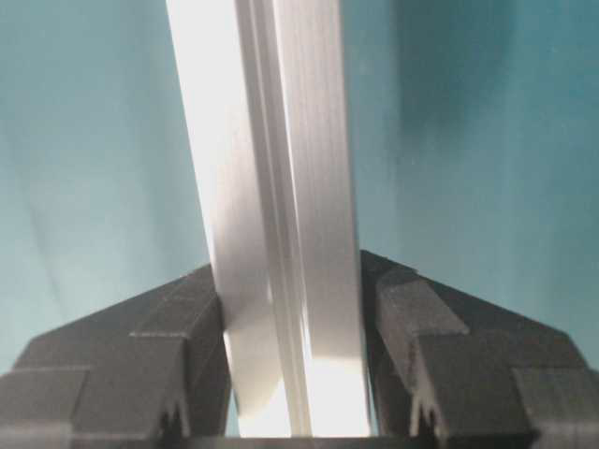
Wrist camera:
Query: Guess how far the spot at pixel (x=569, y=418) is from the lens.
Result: About 7.7 centimeters.
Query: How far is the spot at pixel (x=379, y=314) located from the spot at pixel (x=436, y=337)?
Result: My estimate is 3.5 centimeters.
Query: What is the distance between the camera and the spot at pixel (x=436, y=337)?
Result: Somewhere near 9.1 centimeters.
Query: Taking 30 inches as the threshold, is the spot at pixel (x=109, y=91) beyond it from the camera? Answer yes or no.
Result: no
